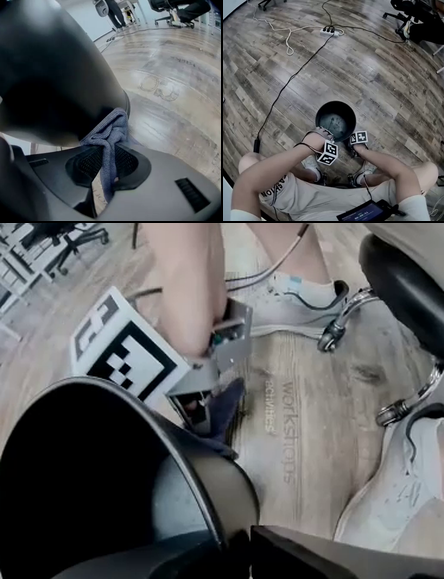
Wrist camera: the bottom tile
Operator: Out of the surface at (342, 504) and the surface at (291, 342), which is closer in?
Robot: the surface at (342, 504)
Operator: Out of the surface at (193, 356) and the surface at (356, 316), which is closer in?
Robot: the surface at (193, 356)
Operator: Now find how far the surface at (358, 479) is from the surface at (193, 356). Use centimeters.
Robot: around 31.8 cm
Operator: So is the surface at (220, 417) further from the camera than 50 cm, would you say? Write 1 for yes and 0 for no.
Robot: 0
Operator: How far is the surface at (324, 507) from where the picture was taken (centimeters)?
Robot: around 23.1 cm
